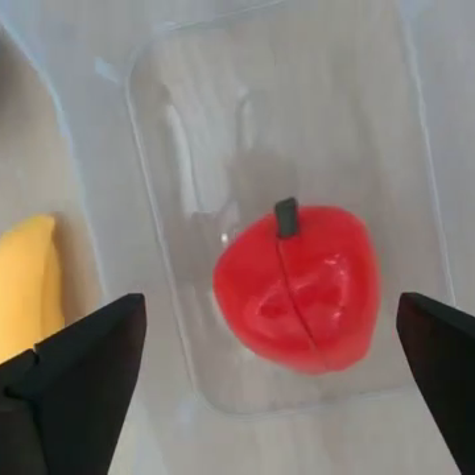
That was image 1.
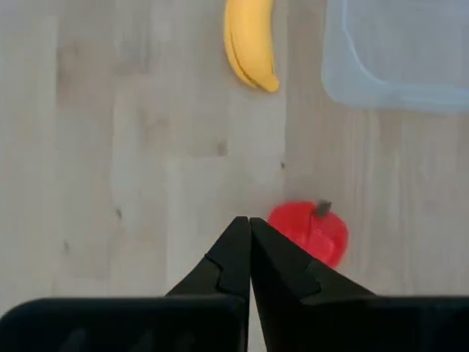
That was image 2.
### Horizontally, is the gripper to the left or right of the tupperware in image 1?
right

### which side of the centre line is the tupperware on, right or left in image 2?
right

